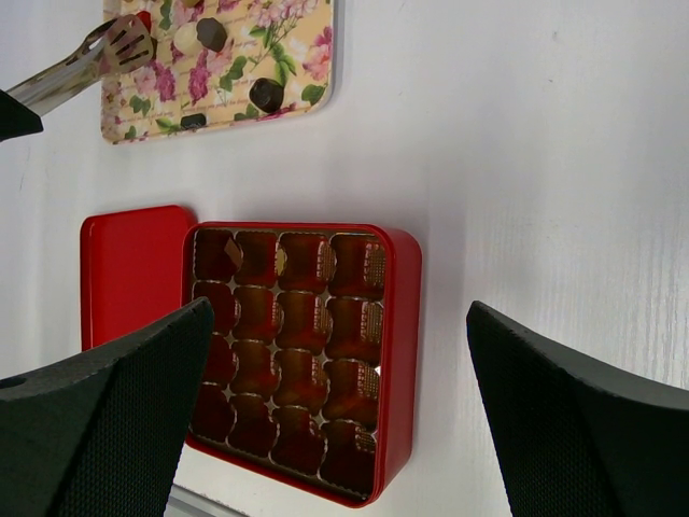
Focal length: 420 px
Question: In this wrist-cam shot, is the red lid on the left or the right side of the fingers?
Answer: left

Question: How long is a straight line from the fingertips to the red box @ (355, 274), in cm? Roughly is fine.
Answer: 16

Question: Give the distance from the end effector fingertips to the flowered tray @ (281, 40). Give it in cm. Roughly is fine.
Answer: 30

Question: camera to the red lid distance pls
Give it in cm. Roughly is fine.
Answer: 46

